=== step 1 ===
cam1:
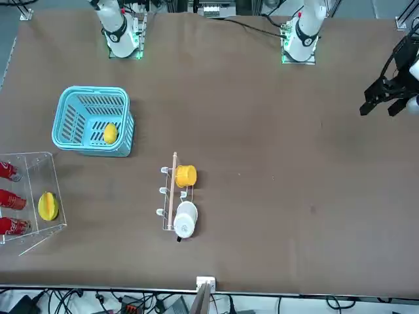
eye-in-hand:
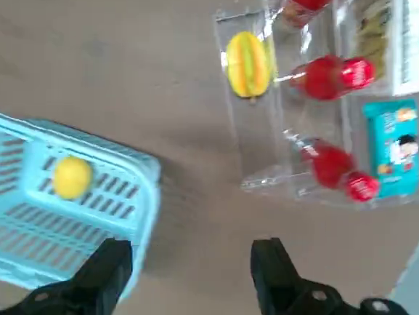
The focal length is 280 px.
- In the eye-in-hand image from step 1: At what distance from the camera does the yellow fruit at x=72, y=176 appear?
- Maybe 50.2 cm.
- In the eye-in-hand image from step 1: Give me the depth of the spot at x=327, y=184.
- 32.0 cm or so.
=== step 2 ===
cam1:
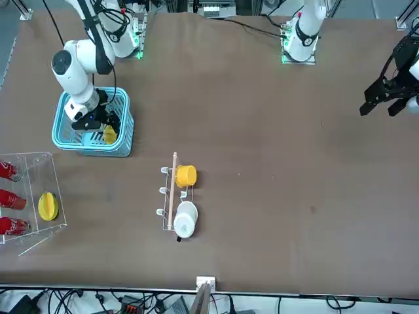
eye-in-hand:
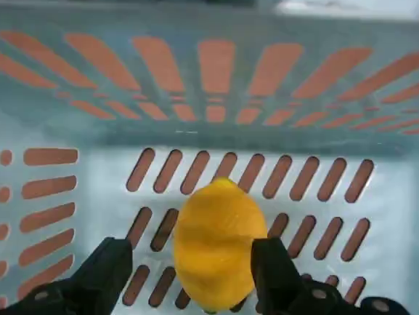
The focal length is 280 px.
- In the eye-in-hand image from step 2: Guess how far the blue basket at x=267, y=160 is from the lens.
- That's 22.4 cm.
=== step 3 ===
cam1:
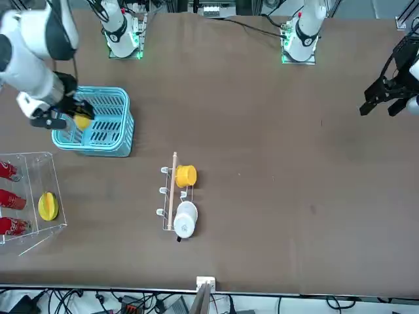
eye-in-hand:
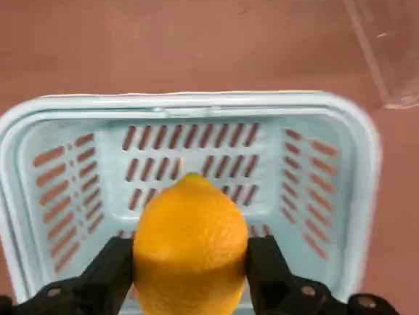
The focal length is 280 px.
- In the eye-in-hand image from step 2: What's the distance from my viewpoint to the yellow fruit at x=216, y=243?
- 16.9 cm from the camera.
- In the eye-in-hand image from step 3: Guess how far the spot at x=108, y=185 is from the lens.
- 40.8 cm or so.
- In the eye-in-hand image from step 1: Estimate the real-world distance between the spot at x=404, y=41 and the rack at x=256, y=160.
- They're about 31.4 cm apart.
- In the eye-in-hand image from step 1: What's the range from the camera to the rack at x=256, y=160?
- Maybe 53.0 cm.
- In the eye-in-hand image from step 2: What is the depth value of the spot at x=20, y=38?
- Roughly 7.9 cm from the viewpoint.
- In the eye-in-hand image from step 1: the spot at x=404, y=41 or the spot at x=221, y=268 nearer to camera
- The spot at x=404, y=41, I think.
